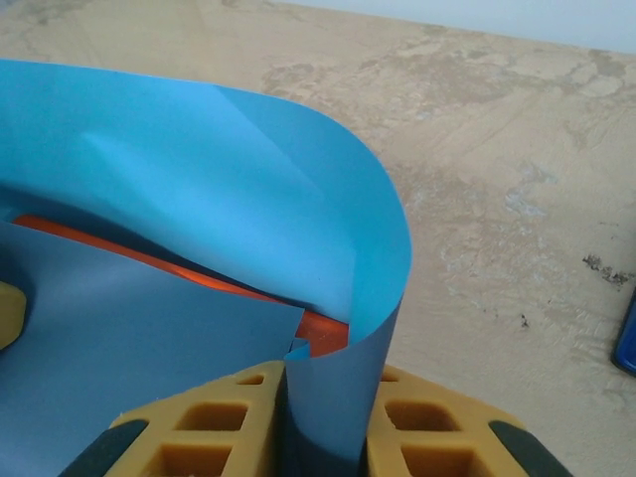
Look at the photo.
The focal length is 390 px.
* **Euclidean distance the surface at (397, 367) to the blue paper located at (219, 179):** 19.1 cm
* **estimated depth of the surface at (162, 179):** 11.0 cm
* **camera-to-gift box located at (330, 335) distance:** 11.6 cm
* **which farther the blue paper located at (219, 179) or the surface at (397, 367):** the surface at (397, 367)
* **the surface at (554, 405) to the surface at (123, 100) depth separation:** 13.2 cm
